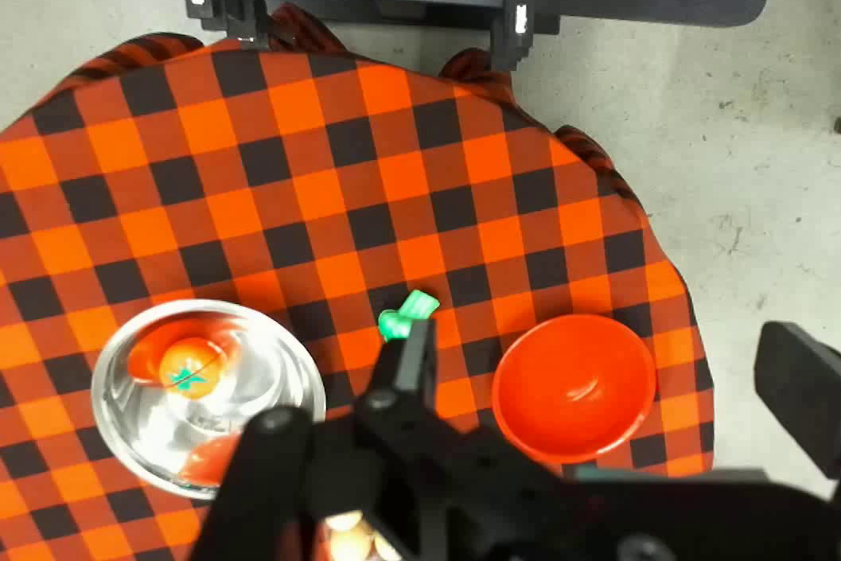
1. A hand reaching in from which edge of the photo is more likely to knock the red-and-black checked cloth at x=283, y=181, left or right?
left
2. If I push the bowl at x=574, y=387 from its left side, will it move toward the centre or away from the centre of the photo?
away from the centre
